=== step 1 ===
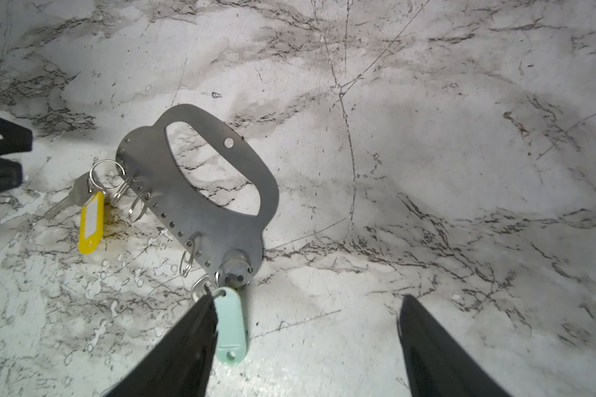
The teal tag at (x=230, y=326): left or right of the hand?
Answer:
left
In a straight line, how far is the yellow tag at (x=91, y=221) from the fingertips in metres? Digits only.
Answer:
0.195
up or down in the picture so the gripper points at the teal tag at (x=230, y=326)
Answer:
down
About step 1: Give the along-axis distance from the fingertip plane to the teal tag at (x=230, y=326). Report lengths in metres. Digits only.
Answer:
0.048
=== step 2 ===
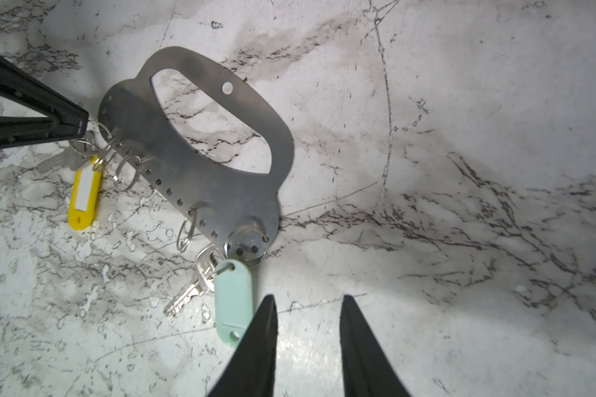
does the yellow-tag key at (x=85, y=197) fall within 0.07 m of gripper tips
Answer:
no
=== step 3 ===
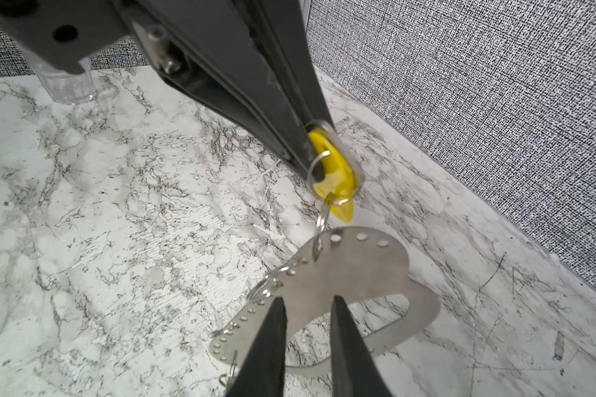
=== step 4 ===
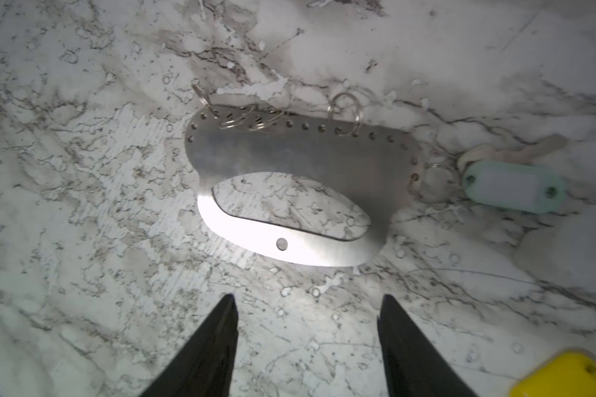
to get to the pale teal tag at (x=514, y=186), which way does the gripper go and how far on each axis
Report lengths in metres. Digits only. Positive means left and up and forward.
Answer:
-0.111, +0.014, +0.057
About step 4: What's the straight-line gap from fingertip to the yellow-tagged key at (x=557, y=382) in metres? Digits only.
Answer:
0.144
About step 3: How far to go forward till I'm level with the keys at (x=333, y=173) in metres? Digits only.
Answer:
0.013
